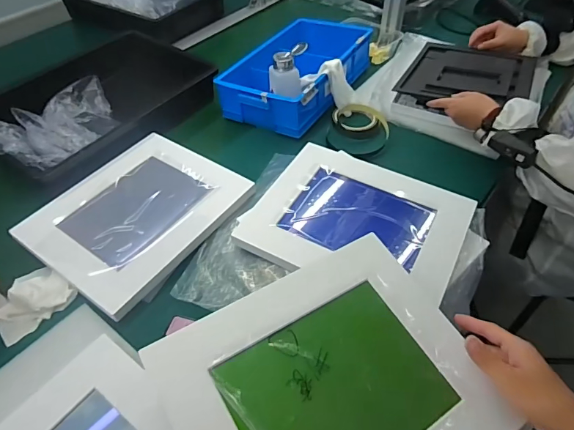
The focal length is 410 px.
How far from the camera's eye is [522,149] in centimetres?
63.4

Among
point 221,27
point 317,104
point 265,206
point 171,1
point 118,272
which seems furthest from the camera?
point 221,27

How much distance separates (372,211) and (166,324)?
345mm

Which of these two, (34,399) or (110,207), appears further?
(110,207)

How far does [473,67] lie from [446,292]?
0.56 m

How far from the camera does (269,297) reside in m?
0.45

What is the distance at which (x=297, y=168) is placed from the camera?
27.57 inches

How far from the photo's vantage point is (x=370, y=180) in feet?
2.25

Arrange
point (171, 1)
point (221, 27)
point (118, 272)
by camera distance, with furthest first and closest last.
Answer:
point (221, 27) → point (171, 1) → point (118, 272)

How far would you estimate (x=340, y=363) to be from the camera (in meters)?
0.41

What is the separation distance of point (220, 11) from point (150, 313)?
3.253ft

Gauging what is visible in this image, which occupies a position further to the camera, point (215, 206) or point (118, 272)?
point (215, 206)

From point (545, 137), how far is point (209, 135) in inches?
23.29

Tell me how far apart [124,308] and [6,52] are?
1.17m

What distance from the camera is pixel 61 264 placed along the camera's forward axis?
23.23 inches

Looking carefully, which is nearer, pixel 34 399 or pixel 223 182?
pixel 34 399

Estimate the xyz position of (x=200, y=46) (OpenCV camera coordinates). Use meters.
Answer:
(-0.241, -0.469, 1.150)

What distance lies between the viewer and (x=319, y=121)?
843 millimetres

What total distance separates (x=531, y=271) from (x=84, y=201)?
88.9cm

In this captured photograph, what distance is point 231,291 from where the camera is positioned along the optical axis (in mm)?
587

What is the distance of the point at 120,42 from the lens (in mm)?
1004

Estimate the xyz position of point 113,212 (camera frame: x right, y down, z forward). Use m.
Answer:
(-0.279, -0.005, 0.660)

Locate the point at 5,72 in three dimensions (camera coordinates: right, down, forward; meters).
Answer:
(-0.883, -0.448, 1.289)
